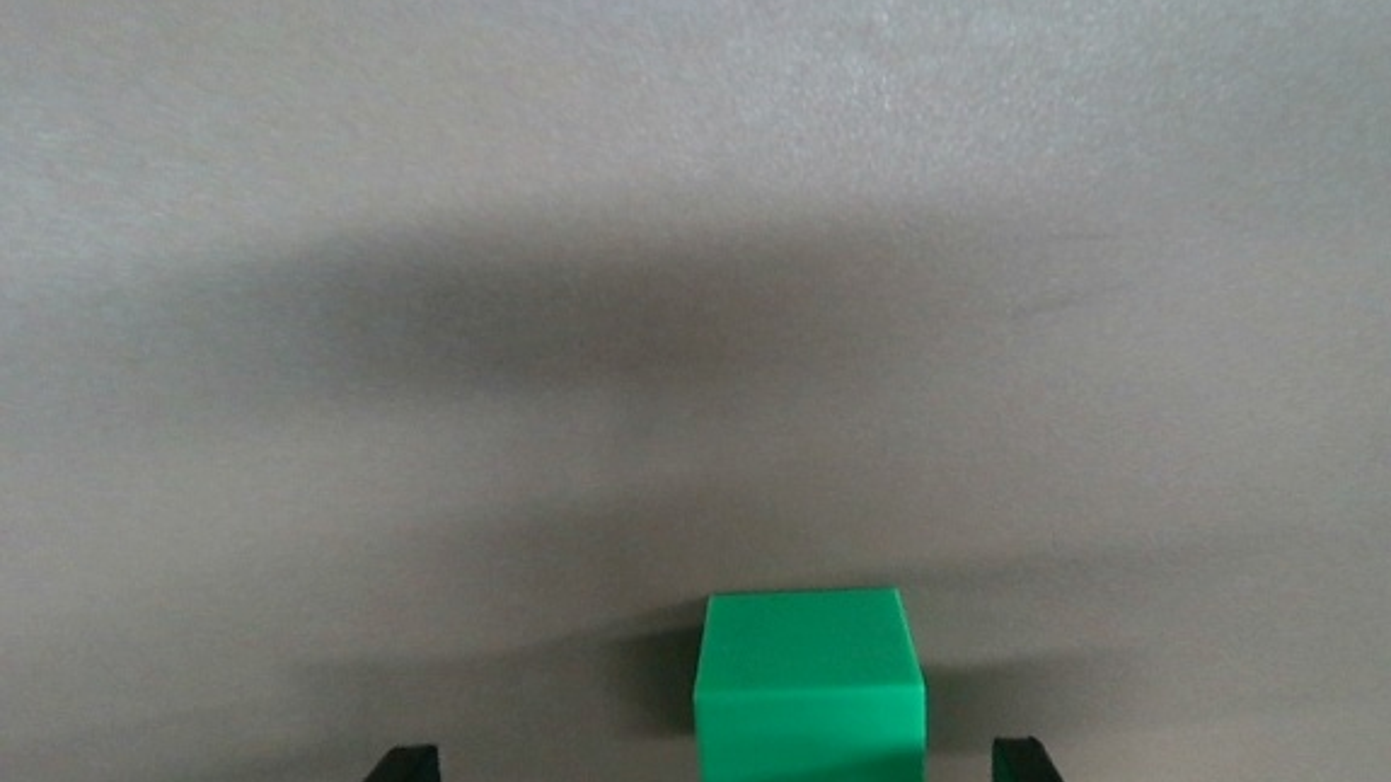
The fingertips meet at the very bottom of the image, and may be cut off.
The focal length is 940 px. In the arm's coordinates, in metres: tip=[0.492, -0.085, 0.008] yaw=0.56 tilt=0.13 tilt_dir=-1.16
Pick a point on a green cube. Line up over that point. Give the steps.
Green cube: at (809, 691)
Spot straight below the gripper: (718, 758)
Gap right in the image ≈ 0.015 m
Gap up in the image ≈ 0.024 m
Image right, in the arm's axes = (cos(yaw), sin(yaw)) = (cos(0.56), sin(0.56)) = (0.847, 0.531)
Image up, in the arm's axes = (-sin(yaw), cos(yaw)) = (-0.531, 0.847)
Move = gap right × image right + gap up × image up = 0.015 × (0.847, 0.531) + 0.024 × (-0.531, 0.847) = (0.000, 0.028) m
Goal = tip + move = (0.492, -0.085) + (0.000, 0.028) = (0.492, -0.057) m
Distance to move = √(0.000² + 0.028²) = 0.028 m
Lined up before moving (within 0.02 m)? 0.028 ≥ 0.02, so no
